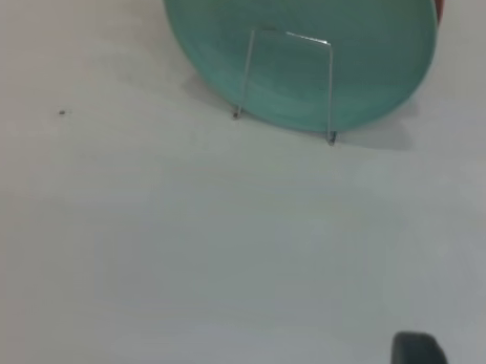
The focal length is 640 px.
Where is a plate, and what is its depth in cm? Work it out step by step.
Location: (296, 6)
Opposite edges: (185, 54), (432, 54)
Apparent span = 432 - 185 = 247 px
True span ≈ 20.3 cm
Distance = focal length · true span / apparent span = 640 · 20.3 / 247 = 52.6 cm
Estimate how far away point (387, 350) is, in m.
0.45
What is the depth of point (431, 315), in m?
0.46
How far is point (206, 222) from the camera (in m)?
0.49
